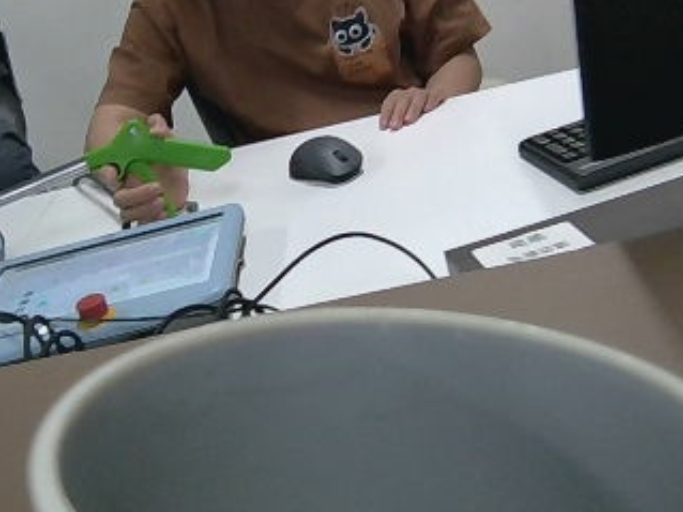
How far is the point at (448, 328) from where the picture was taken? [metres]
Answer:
About 0.154 metres.
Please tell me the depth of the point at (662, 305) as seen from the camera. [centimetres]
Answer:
About 58.6 centimetres.
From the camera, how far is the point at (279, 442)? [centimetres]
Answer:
About 15.4 centimetres.
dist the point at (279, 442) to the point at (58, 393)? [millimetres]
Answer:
About 544 millimetres.
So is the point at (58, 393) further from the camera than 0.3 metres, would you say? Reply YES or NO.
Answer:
YES.
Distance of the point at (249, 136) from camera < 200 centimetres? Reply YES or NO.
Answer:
YES.
